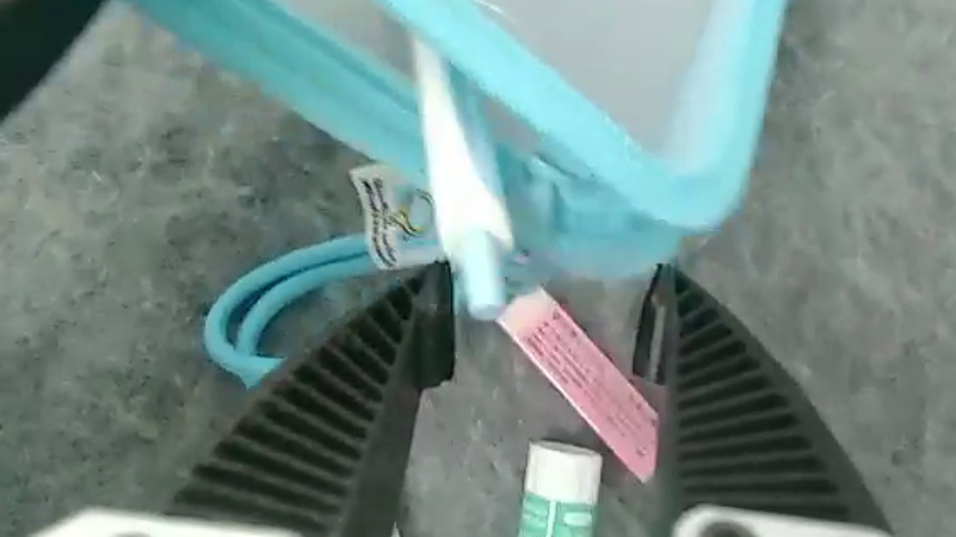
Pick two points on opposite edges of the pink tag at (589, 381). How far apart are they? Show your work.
Real size ≈ 1.7 cm
Edge pixels: (568, 401), (612, 362)
Apparent size = √((612 − 568)² + (401 − 362)²) = 59 px
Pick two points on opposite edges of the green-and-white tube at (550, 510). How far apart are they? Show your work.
Real size ≈ 2.0 cm
Edge pixels: (522, 507), (596, 516)
Apparent size = √((596 − 522)² + (516 − 507)²) = 75 px
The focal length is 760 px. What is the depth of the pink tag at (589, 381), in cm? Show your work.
Distance from the camera = focal length × real size / apparent size = 760 × 1.7 / 59 = 21.9 cm
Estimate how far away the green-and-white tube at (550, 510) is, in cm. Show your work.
Distance from the camera = focal length × real size / apparent size = 760 × 2.0 / 75 = 20.3 cm
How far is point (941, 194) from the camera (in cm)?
24.2
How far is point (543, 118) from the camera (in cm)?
11.9
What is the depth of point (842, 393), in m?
0.227
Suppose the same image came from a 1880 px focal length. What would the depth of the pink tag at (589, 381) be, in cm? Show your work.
Distance from the camera = focal length × real size / apparent size = 1880 × 1.7 / 59 = 54.2 cm
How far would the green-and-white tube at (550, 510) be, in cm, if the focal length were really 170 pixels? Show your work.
Distance from the camera = focal length × real size / apparent size = 170 × 2.0 / 75 = 4.5 cm
